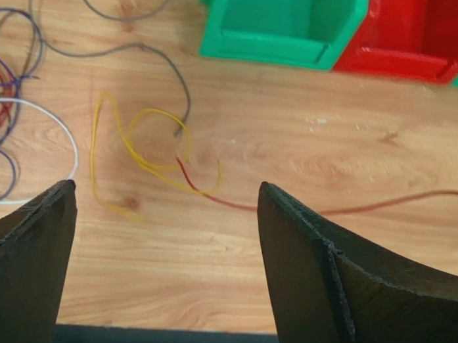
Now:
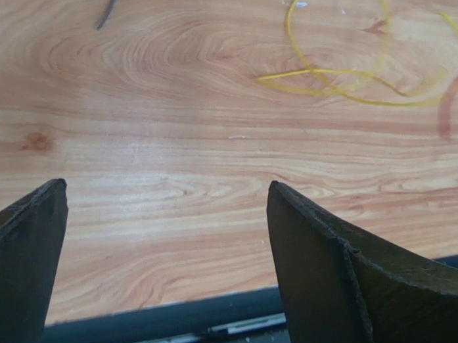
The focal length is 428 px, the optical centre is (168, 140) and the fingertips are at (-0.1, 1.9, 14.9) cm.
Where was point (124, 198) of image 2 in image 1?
[183, 246]
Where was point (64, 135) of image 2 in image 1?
[147, 200]
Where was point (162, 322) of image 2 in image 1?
out of view
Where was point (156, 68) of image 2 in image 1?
[211, 161]
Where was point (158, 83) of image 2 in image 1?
[212, 171]
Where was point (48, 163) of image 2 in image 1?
[135, 216]
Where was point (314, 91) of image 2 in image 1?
[333, 184]
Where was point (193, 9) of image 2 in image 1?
[239, 123]
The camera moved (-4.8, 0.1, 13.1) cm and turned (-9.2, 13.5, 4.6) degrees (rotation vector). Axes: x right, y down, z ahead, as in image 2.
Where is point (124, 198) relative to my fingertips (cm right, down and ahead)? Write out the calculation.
Same point in image 1: (183, 246)
Lens distortion: small
Corrected for the turn = (183, 246) rotated by (9.2, -13.5, -4.6) degrees = (88, 179)
Disparity in x = 88 - 124 = -36 px
Pixels from centre = 88 - 168 = -80 px
Depth = (focal length * move right - pixels from centre * move ahead) / disparity = (428 * (-4.8) - (-80) * 13.1) / (-36) = (-2054.4 - (-1048)) / (-36) = -1006.4 / (-36) = 28.0 cm
Right of the camera = (x - centre x) * depth / focal length = (124 - 168) * 28.0 / 428 = -2.9 cm
Down from the camera = (y - centre y) * depth / focal length = (198 - 140) * 28.0 / 428 = 3.8 cm
From the fingertips = (right, down, depth) - fingertips = (-2.9, 3.8, 28.0) - (-0.1, 1.9, 14.9) = (-2.8, 1.9, 13.1) cm
Between the fingers? no
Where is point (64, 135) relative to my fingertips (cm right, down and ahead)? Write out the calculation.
Same point in image 1: (147, 200)
Lens distortion: small
Corrected for the turn = (147, 200) rotated by (9.2, -13.5, -4.6) degrees = (46, 137)
Disparity in x = 46 - 64 = -18 px
Pixels from centre = 46 - 168 = -122 px
Depth = (focal length * move right - pixels from centre * move ahead) / disparity = (428 * (-4.8) - (-122) * 13.1) / (-18) = (-2054.4 - (-1598.2)) / (-18) = -456.2 / (-18) = 25.3 cm
Right of the camera = (x - centre x) * depth / focal length = (64 - 168) * 25.3 / 428 = -6.1 cm
Down from the camera = (y - centre y) * depth / focal length = (135 - 140) * 25.3 / 428 = -0.3 cm
From the fingertips = (right, down, depth) - fingertips = (-6.1, -0.3, 25.3) - (-0.1, 1.9, 14.9) = (-6.0, -2.2, 10.4) cm
Between the fingers? no
